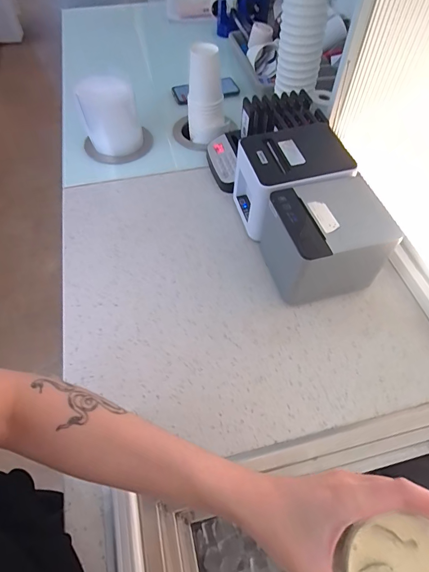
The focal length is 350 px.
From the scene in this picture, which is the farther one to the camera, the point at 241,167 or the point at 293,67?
the point at 293,67

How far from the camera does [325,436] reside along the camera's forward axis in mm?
449

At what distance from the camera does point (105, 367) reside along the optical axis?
502 mm

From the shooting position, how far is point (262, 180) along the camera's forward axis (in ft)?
1.728

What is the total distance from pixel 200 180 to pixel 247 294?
293 millimetres

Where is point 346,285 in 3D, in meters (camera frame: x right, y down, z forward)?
(0.205, -0.001, 0.542)

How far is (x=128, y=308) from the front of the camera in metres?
0.533

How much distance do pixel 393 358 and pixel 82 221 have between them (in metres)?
0.570

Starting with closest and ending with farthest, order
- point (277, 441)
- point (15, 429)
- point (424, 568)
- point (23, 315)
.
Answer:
point (424, 568) < point (15, 429) < point (277, 441) < point (23, 315)

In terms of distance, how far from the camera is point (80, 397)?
0.979ft

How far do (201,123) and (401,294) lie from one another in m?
0.542

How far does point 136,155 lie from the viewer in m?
0.772

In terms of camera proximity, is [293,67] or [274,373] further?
[293,67]

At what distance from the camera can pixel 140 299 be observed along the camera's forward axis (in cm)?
53.9

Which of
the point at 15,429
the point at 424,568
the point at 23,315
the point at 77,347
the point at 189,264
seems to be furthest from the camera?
the point at 23,315

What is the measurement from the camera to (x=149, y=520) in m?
0.405

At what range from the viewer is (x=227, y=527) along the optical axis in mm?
598

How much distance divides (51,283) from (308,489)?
1.868 m

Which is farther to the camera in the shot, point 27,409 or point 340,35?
point 340,35

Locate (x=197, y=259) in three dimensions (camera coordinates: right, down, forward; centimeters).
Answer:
(-2.8, -4.3, 57.7)

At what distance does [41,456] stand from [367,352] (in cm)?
42.6

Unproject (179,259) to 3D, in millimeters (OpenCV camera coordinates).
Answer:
(-59, -45, 580)

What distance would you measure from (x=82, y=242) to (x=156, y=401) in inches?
12.55
